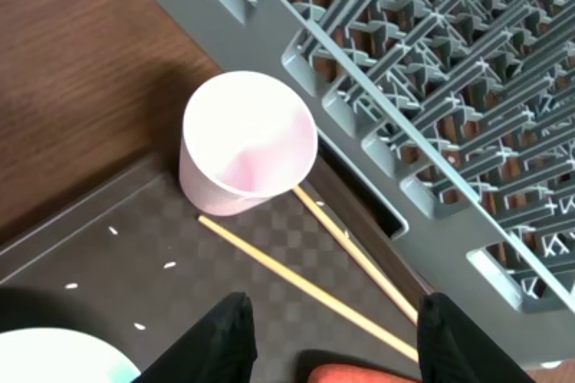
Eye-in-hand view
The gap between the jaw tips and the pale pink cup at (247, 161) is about 239 millimeters.
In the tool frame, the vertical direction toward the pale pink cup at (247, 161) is down.
